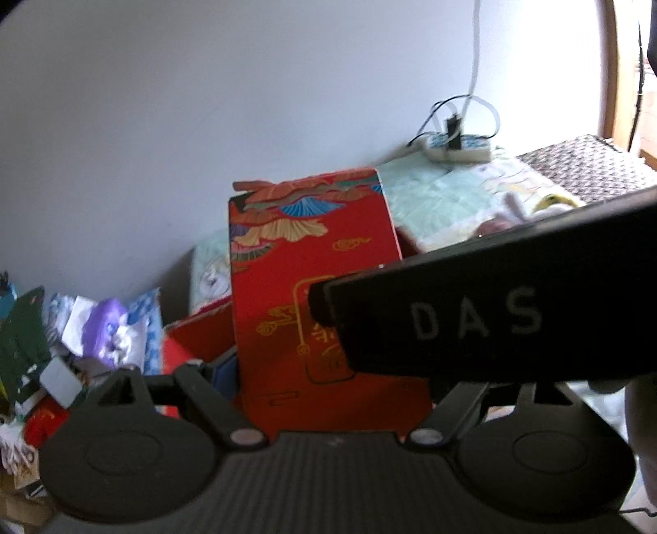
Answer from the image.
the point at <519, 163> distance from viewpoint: 62.6 centimetres
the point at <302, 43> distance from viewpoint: 48.9 centimetres
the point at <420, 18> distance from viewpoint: 49.8 centimetres
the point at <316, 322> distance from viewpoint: 12.5 centimetres
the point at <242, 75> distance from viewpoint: 49.8 centimetres
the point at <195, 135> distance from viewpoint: 54.2 centimetres
